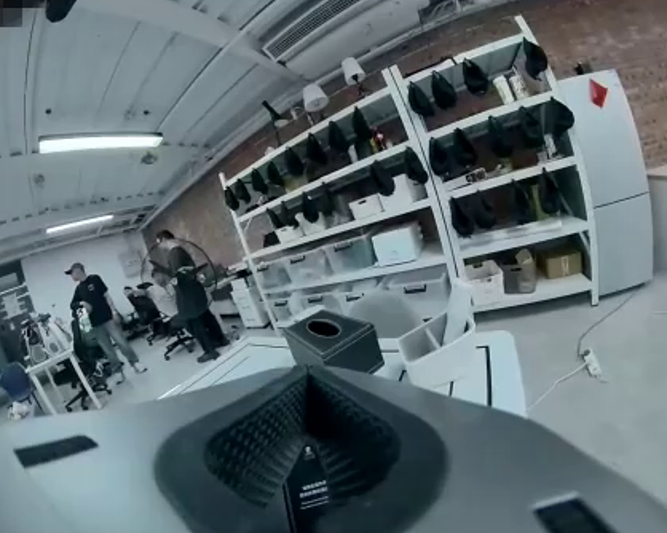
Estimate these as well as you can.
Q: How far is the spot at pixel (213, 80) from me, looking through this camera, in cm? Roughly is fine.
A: About 202 cm from the camera.
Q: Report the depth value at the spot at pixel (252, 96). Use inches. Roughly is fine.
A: It's roughly 104 in from the lens.
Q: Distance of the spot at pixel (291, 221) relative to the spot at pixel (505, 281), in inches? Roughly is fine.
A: About 76 in.
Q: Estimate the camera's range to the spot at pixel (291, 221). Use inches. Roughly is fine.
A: It's 89 in away.
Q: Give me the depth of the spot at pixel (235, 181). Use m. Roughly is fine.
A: Its depth is about 2.49 m.
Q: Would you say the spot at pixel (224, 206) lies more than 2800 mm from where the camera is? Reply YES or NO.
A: YES
